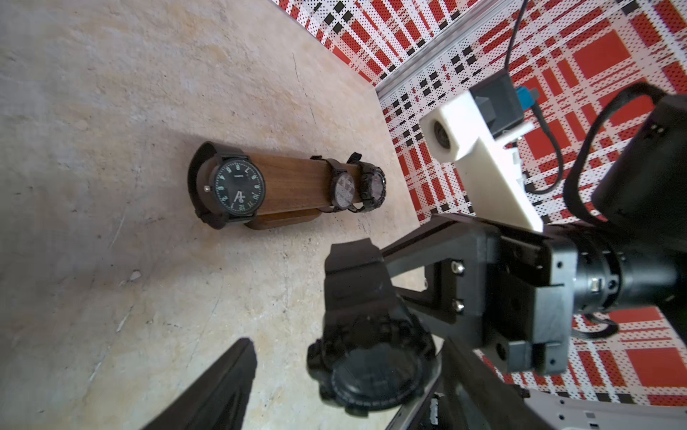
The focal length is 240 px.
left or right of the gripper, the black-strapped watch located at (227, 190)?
Left.
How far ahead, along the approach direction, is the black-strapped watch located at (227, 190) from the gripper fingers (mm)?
Around 98 mm.
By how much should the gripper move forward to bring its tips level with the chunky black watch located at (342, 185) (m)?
Around 0.197 m.
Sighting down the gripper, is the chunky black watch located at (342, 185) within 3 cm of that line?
Yep.
